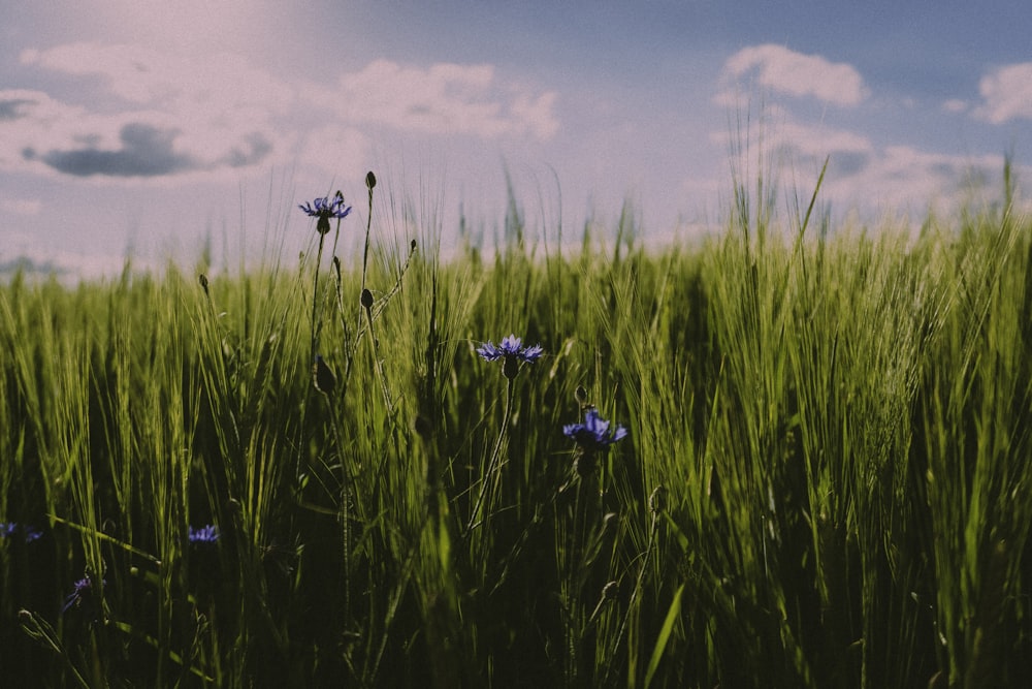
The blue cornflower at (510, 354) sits 0.492 meters from the camera.
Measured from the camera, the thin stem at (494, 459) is 0.414 meters away.
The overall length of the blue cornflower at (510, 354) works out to 0.042 meters.
